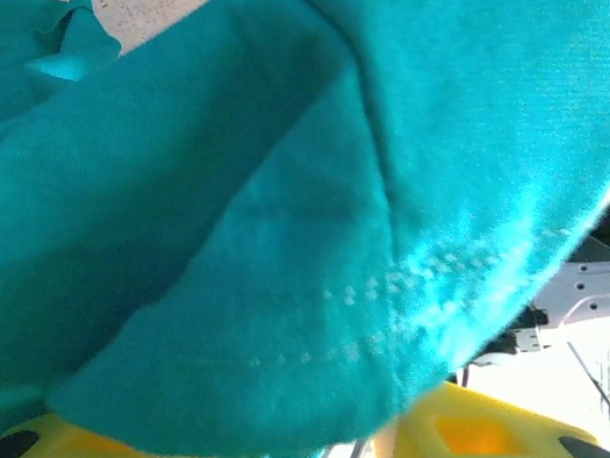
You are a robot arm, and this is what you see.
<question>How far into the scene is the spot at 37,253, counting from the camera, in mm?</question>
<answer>Approx. 66 mm</answer>
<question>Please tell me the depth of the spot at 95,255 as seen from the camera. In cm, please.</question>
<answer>Approx. 6.8 cm</answer>
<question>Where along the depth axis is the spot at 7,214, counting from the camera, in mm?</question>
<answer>Approx. 63 mm</answer>
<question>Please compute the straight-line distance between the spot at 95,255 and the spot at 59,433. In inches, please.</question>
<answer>Approx. 1.0 in</answer>
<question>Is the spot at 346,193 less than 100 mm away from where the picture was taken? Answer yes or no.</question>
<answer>Yes</answer>
